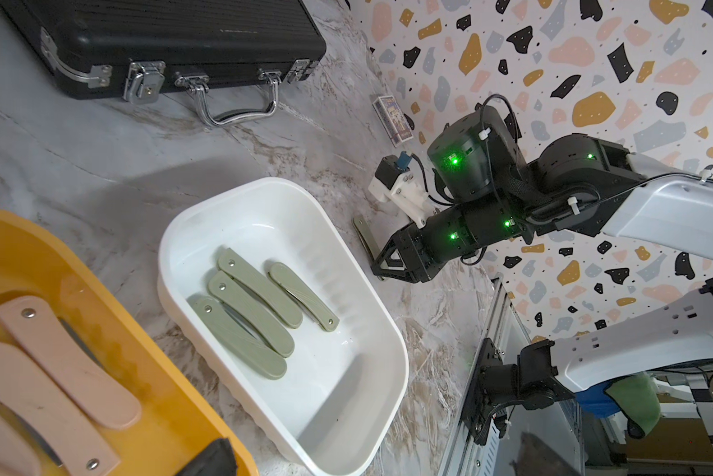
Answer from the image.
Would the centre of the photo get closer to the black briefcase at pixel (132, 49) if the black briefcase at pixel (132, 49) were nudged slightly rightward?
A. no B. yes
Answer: B
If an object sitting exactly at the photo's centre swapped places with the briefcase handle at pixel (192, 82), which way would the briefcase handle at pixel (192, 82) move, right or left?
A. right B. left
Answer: A
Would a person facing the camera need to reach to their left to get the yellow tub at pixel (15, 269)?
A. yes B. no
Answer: B
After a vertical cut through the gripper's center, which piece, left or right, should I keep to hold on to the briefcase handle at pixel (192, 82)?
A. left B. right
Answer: A
